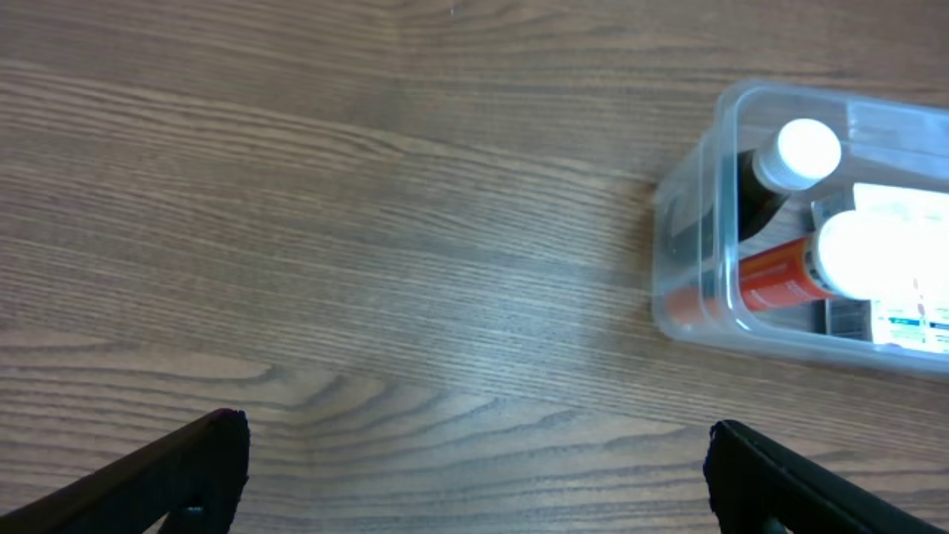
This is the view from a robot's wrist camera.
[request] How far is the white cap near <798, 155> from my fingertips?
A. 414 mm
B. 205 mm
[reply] B
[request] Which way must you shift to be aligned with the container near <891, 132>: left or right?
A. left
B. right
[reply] B
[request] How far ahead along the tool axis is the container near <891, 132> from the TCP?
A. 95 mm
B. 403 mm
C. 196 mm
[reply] C
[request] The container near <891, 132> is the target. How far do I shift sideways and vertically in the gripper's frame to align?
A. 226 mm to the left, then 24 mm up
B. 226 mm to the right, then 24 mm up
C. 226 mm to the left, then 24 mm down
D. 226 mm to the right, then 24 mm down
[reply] B
